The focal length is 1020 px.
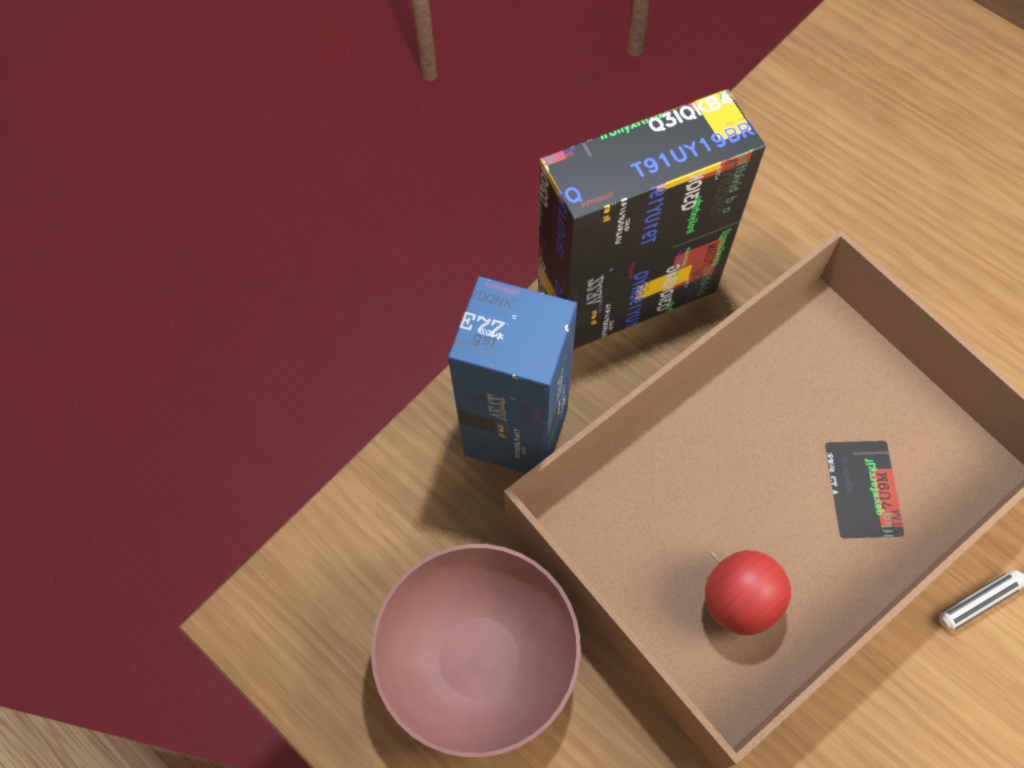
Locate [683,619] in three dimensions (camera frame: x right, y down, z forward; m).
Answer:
(0.140, 0.192, 0.829)

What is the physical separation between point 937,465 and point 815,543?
0.132m

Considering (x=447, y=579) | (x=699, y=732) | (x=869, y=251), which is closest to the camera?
(x=699, y=732)

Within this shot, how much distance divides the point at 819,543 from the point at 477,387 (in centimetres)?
33.0

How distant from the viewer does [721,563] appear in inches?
31.47

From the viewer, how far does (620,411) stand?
2.745 feet

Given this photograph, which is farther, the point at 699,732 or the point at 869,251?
the point at 869,251

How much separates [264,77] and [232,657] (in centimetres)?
132.0

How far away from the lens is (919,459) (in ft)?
2.896

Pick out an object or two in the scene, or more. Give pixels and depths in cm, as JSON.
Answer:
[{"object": "card", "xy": [864, 489], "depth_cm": 87.1}, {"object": "screwdriver", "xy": [982, 600], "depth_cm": 81.9}]

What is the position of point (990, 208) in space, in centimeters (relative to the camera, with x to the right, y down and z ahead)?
(46.5, -17.1, 99.0)

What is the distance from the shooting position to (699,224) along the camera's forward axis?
32.34 inches

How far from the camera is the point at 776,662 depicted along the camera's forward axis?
0.814 metres

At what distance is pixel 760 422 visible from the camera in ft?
2.950

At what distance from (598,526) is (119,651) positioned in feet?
2.933

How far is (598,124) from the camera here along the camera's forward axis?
1809mm

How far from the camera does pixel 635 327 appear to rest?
0.943m

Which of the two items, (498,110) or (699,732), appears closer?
(699,732)
